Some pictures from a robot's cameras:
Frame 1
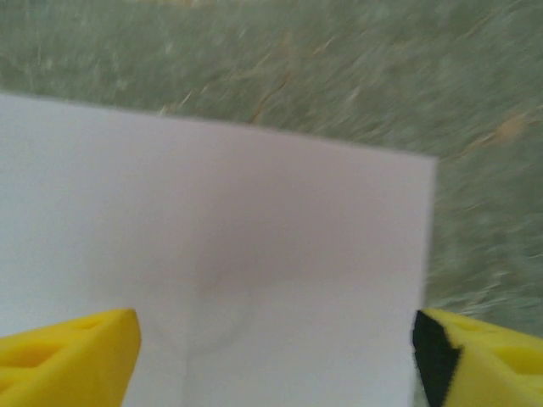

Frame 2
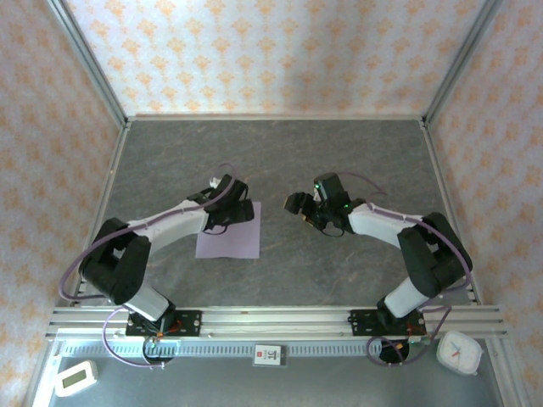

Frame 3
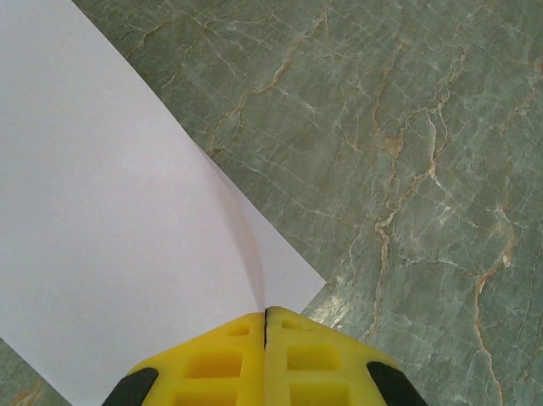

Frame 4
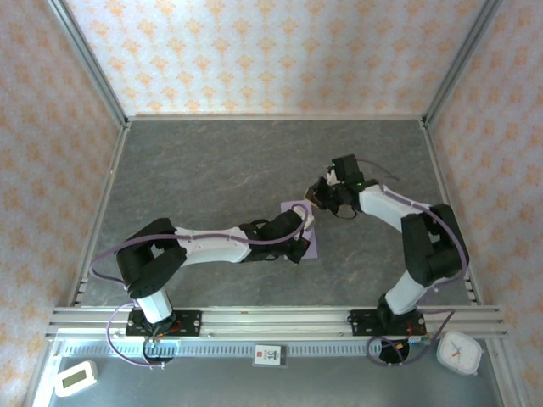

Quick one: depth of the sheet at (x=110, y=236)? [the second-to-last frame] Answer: Roughly 12.6 centimeters.
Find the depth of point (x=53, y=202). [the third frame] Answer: Roughly 12.3 centimeters.
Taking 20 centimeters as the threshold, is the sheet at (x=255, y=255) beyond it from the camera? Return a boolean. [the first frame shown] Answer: False
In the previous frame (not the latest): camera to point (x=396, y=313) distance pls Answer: Roughly 15.9 centimeters.
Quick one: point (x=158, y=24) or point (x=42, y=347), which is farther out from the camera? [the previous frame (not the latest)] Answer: Point (x=158, y=24).
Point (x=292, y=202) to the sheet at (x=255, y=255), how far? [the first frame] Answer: Roughly 2.8 centimeters.
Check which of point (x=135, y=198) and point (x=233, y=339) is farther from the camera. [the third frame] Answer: Point (x=135, y=198).
